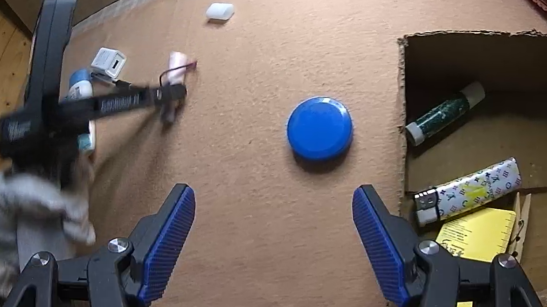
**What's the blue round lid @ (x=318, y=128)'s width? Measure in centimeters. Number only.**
4.7

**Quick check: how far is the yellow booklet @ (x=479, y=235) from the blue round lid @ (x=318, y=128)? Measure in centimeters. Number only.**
13.6

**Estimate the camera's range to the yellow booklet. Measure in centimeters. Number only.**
13.3

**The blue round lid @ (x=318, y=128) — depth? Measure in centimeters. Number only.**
20.4

